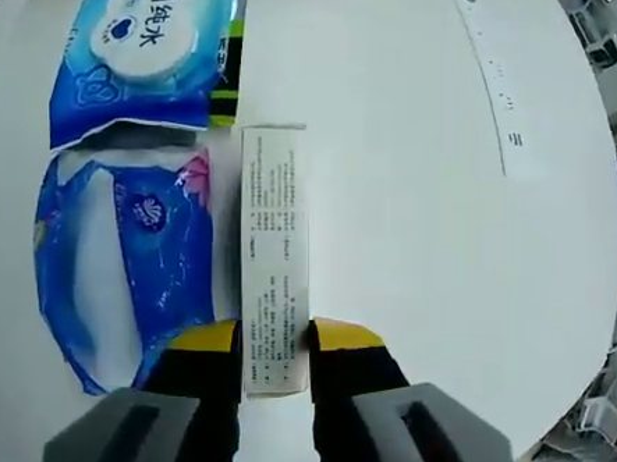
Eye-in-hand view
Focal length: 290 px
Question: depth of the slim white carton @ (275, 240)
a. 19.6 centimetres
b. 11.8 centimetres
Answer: b

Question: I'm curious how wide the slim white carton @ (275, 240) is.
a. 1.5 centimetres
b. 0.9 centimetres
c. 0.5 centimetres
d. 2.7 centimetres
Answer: d

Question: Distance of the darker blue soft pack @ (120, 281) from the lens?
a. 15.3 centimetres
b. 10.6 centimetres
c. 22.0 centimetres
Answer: b

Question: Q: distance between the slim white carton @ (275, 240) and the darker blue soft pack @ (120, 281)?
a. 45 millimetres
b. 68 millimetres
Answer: b

